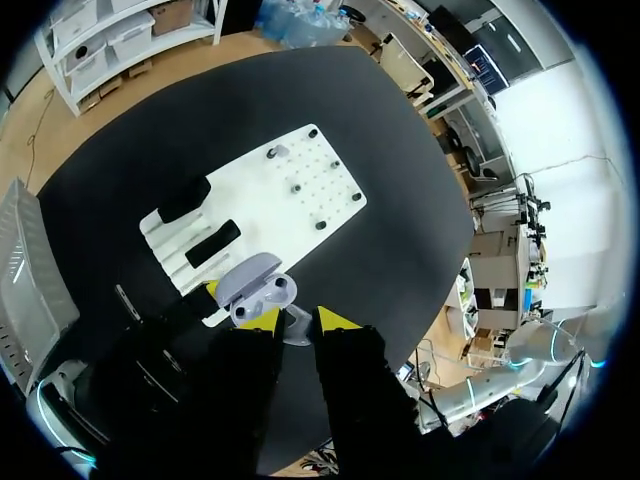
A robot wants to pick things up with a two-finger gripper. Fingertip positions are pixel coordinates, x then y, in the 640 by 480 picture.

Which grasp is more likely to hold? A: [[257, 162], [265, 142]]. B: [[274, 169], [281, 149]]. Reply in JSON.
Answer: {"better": "B", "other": "misses"}

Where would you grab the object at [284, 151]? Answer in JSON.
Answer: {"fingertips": [[267, 174], [285, 143]]}

